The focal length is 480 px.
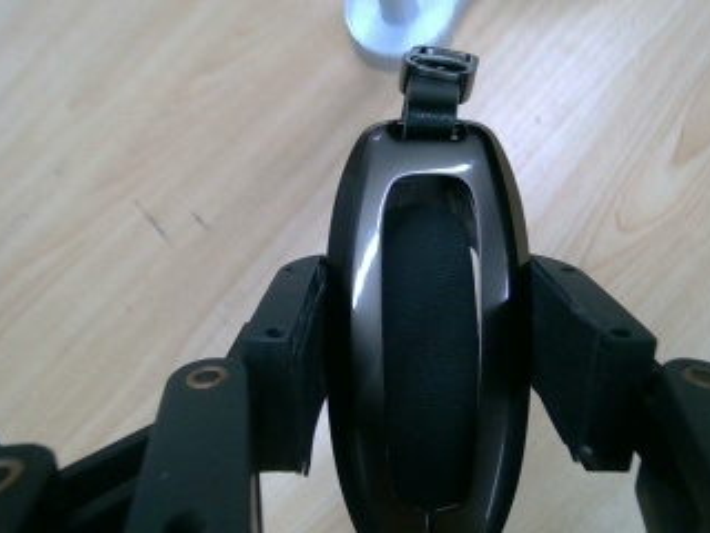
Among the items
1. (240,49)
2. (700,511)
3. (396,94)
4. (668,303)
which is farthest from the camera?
(240,49)

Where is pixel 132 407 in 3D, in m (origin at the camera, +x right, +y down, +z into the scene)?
(-0.122, 0.077, 0.267)

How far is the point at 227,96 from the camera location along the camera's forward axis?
0.926 ft

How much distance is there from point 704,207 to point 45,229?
14.09 inches

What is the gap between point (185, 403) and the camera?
2.57 inches

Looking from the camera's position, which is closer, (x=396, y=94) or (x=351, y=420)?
(x=351, y=420)

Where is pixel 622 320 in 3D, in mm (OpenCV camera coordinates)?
(42, 9, 73)

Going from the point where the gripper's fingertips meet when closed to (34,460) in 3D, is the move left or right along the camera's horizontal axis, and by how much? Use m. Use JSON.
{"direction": "left", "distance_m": 0.052}

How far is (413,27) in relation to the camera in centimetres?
25.1

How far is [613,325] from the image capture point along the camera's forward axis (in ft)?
0.24

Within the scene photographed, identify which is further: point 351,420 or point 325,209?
point 325,209

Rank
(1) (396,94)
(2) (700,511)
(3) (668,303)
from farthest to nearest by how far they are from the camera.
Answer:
(1) (396,94)
(3) (668,303)
(2) (700,511)

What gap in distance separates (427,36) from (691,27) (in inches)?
5.23

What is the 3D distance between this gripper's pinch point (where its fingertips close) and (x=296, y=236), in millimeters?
158

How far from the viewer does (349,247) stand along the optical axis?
0.10 metres

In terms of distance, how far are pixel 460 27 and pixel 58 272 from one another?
0.27m

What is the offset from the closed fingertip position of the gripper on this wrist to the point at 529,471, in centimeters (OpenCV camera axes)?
(6.7, 8.8, 10.6)

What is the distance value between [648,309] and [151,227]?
0.868 ft

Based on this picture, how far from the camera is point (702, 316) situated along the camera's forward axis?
0.21m

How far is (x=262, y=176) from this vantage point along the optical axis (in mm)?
271

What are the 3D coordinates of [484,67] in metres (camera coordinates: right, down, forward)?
(0.069, -0.106, 0.254)

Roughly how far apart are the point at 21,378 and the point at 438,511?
0.28 metres

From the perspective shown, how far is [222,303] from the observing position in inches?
10.45

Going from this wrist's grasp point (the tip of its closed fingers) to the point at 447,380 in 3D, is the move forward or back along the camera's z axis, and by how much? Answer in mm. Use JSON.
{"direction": "back", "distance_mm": 21}

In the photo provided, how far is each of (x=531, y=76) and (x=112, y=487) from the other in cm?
25.6

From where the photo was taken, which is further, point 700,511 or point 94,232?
point 94,232

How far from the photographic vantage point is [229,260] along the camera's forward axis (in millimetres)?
268
